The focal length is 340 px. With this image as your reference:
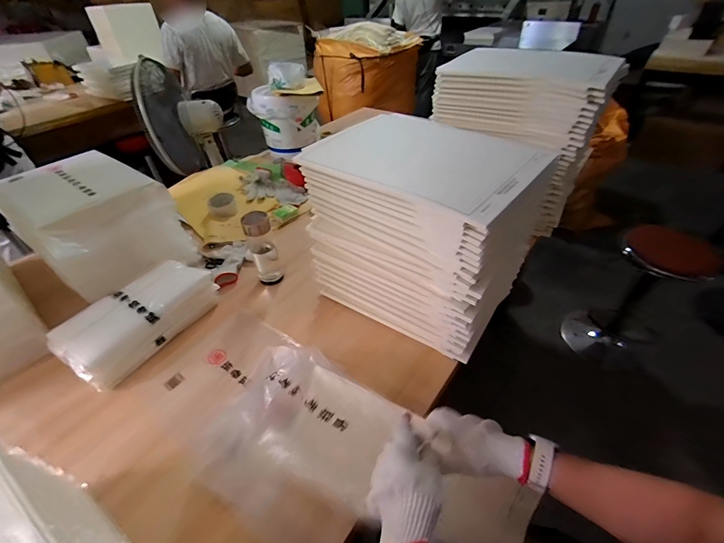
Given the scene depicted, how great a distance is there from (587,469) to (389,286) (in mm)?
400

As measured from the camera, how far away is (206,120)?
1.34 meters

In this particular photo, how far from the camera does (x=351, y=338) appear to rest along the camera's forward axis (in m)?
0.75

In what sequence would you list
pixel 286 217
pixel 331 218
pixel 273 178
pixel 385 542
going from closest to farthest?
pixel 385 542 < pixel 331 218 < pixel 286 217 < pixel 273 178

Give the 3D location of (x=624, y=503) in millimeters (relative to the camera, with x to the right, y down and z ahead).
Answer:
(279, 247, 364)

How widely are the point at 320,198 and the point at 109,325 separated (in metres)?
0.51

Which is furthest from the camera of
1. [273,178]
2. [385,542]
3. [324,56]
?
[324,56]

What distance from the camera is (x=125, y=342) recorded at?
691 millimetres

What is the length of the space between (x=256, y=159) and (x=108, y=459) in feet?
3.79

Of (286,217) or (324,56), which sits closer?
(286,217)

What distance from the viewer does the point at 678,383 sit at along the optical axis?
1350mm

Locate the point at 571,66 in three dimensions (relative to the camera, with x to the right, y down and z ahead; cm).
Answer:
(52.4, -51.3, 85.7)

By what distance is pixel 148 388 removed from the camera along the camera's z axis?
683mm

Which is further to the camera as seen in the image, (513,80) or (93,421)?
(513,80)

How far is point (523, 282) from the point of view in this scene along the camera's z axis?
1836mm

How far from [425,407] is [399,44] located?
2.16 metres

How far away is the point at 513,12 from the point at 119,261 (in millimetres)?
2720

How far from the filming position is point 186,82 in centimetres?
205.7

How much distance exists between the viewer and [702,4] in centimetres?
153.0

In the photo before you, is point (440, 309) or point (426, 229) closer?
point (426, 229)

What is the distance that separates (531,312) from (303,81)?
1.49 m

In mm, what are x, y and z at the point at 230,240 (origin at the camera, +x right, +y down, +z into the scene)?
(-396, -93, 1034)

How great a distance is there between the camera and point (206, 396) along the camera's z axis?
2.204 feet
